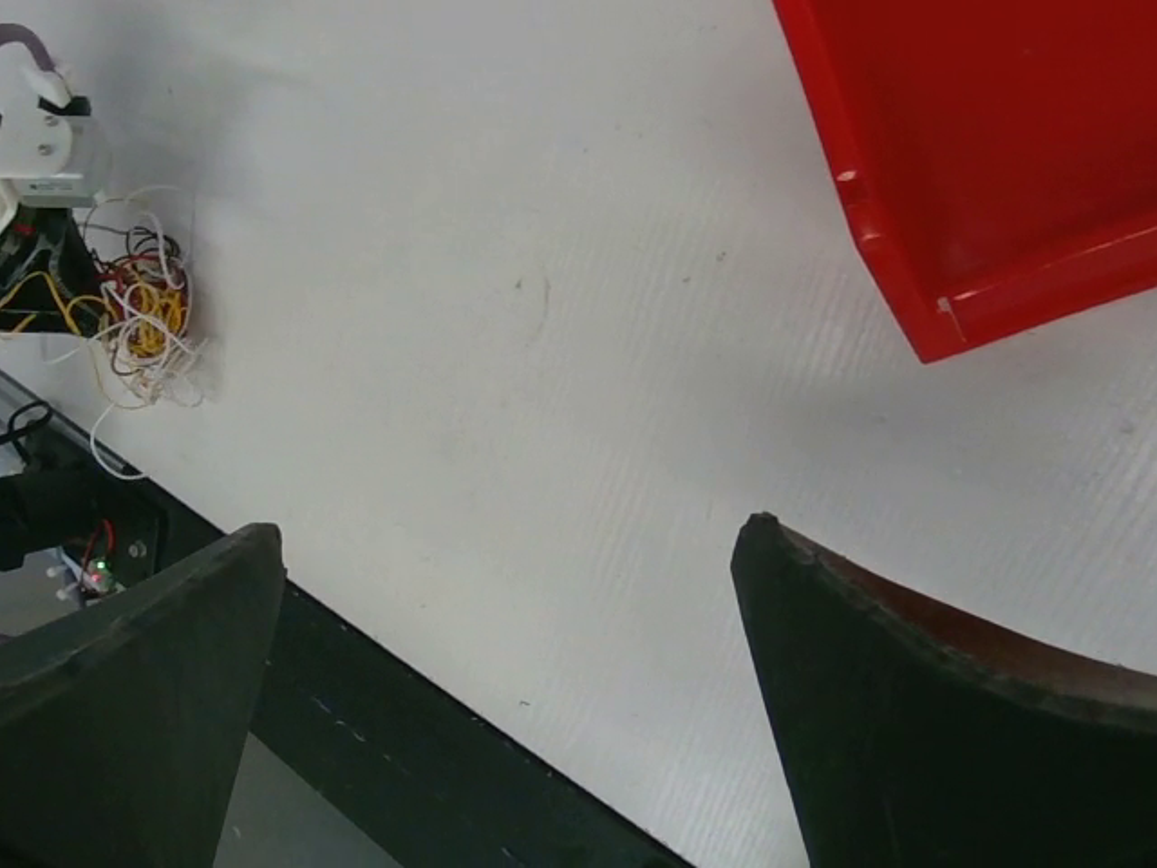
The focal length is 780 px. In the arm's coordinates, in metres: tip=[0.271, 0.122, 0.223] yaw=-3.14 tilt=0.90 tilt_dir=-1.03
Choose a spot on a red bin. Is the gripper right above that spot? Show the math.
Red bin: at (1049, 163)
Going straight down, the gripper lands at: (788, 423)
Offset right in the picture ≈ 0.083 m
Offset up in the picture ≈ 0.093 m
Picture right, in the arm's axes = (cos(yaw), sin(yaw)) = (cos(-3.14), sin(-3.14)) = (-1.000, -0.002)
Picture up, in the arm's axes = (-sin(yaw), cos(yaw)) = (0.002, -1.000)
Move = offset right * picture right + offset up * picture up = 0.083 * (-1.000, -0.002) + 0.093 * (0.002, -1.000) = (-0.083, -0.093) m
Target = tip + move = (0.271, 0.122) + (-0.083, -0.093) = (0.188, 0.029) m
Distance to move = sqrt((-0.083)^2 + (-0.093)^2) = 0.125 m
Lined up (within 0.02 m)? 0.125 >= 0.02, so no
